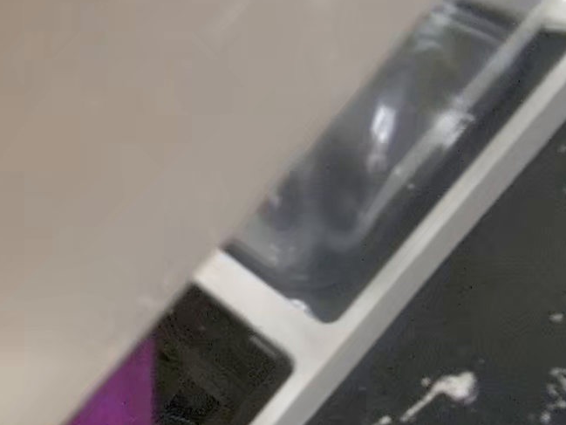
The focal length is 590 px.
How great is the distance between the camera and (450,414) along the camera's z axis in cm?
11.7

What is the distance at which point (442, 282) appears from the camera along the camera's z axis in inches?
5.12

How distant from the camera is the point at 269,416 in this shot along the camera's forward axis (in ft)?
0.38

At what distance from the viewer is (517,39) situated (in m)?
0.16

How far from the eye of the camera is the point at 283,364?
121mm

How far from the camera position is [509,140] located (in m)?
0.14

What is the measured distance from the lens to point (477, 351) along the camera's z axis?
0.12 meters

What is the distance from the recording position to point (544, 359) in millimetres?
122

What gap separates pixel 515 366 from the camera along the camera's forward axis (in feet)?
0.40
